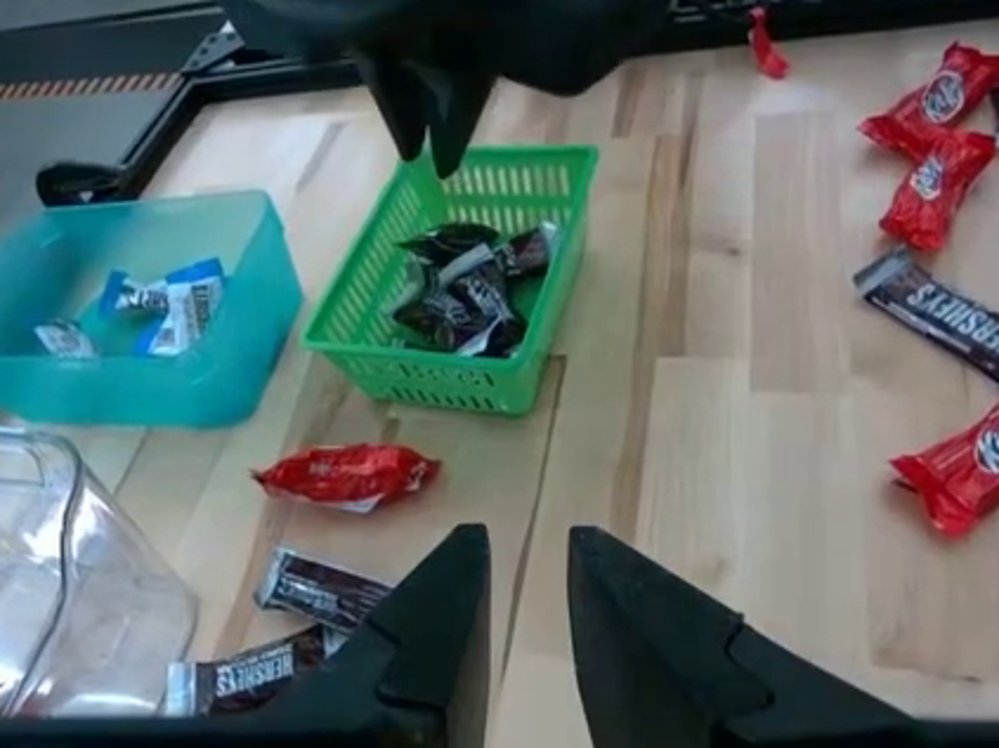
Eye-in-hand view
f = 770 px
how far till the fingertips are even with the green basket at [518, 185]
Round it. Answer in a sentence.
The green basket at [518, 185] lies ahead of the gripper tips, along the gripper axis, by 35 centimeters.
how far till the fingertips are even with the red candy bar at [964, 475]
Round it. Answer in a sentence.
The red candy bar at [964, 475] lies ahead of the gripper tips, along the gripper axis, by 17 centimeters.
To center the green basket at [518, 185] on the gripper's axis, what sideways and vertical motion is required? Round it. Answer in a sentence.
Aligning the claw with the green basket at [518, 185] in the end effector's frame takes 2 centimeters to the right and 4 centimeters up.
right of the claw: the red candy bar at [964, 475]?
yes
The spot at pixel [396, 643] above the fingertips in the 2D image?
No.
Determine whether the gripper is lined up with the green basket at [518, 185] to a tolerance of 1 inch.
no
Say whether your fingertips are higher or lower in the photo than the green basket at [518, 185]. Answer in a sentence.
The fingertips are lower in the photo.
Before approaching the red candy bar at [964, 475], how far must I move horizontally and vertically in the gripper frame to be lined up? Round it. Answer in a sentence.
In the gripper's own frame, pointing the fingers straight at the red candy bar at [964, 475] calls for a shift of 18 centimeters to the right and 6 centimeters down.
